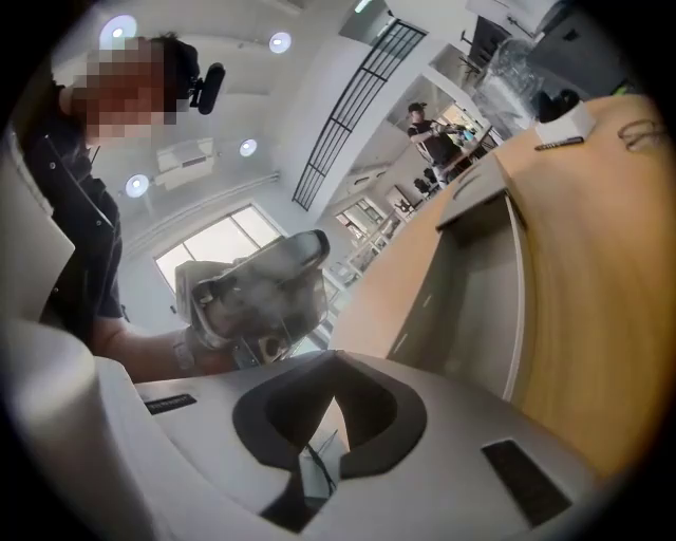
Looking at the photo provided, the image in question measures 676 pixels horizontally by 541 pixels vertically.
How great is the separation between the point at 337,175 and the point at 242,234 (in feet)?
13.067

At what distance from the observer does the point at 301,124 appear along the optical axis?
172.78 inches

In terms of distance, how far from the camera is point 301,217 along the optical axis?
635.1 centimetres

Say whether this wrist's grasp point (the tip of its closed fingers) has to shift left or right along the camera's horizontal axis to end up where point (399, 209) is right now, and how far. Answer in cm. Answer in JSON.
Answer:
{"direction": "right", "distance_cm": 314.8}

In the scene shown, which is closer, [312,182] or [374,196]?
[312,182]

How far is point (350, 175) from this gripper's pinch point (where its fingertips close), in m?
6.320

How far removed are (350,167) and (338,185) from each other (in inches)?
31.38

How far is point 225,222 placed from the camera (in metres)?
5.031

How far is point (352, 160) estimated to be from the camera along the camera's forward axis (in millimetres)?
4585

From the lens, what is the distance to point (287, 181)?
6.150m

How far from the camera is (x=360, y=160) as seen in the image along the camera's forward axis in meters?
4.873

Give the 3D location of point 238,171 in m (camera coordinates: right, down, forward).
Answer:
(-4.086, -3.854, 5.275)

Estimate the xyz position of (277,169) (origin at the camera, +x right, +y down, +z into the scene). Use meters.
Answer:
(-2.644, -4.173, 5.992)

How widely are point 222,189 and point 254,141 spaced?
2080 millimetres

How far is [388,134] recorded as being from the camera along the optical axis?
444.4cm

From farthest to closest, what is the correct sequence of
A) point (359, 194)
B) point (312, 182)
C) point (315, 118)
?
1. point (359, 194)
2. point (312, 182)
3. point (315, 118)

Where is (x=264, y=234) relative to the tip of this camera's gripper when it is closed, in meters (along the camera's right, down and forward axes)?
(-2.787, -1.272, 5.519)

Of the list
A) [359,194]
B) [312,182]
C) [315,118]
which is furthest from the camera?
[359,194]

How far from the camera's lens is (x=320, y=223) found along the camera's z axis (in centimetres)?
661.5

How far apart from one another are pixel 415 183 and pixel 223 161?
322.88 inches

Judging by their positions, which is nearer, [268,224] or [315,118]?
[315,118]

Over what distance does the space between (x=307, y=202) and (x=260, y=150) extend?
3030 mm

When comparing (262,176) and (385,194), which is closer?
(262,176)

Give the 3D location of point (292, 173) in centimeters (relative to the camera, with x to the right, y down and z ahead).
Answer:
(-190.3, -378.4, 583.3)

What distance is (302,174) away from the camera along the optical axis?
18.541 feet

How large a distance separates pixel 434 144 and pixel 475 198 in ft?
8.045
